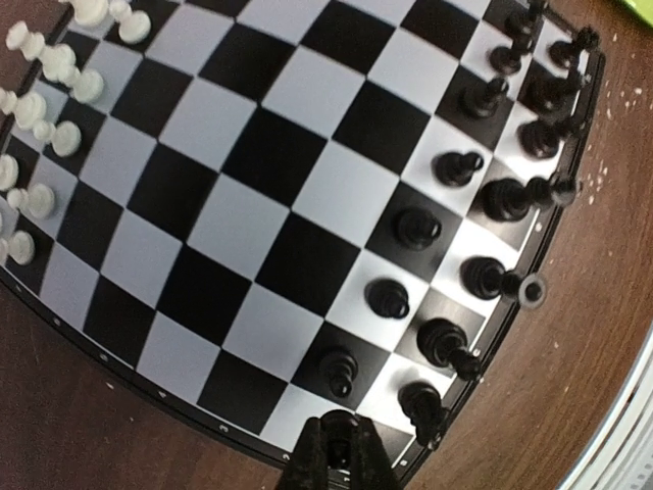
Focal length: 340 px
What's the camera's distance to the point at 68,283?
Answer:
It's roughly 5.0 inches from the lens.
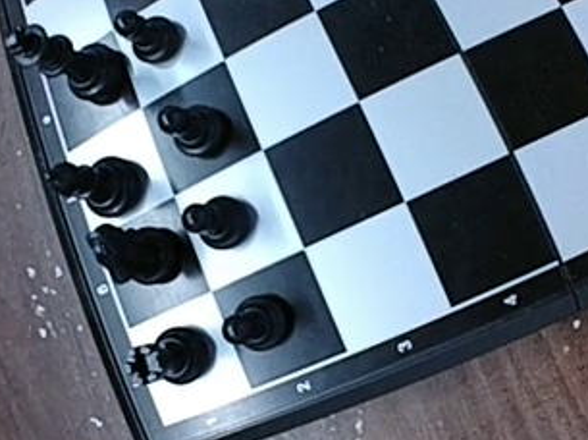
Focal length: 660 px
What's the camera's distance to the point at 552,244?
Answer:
It's roughly 6.5 inches from the lens.
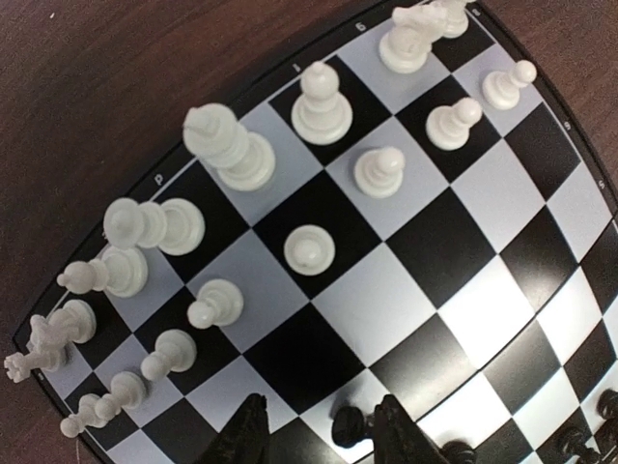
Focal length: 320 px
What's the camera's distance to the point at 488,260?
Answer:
It's roughly 4.2 inches from the lens.
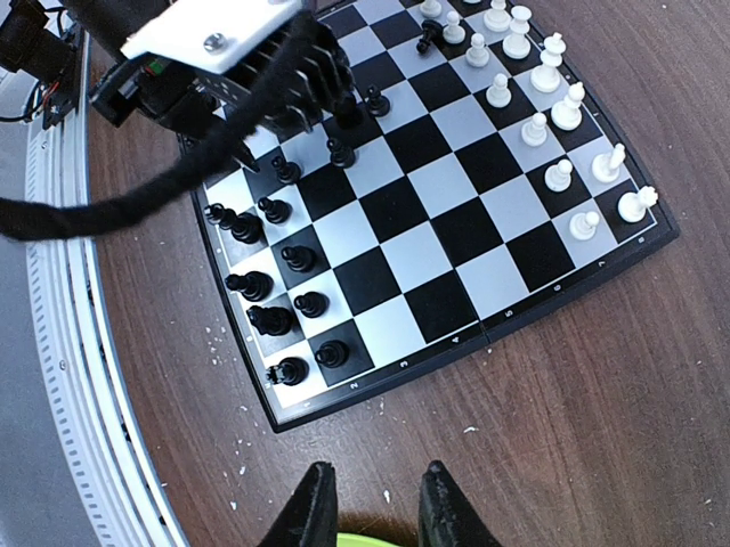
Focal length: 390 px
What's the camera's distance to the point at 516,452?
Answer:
It's roughly 8.1 inches from the lens.
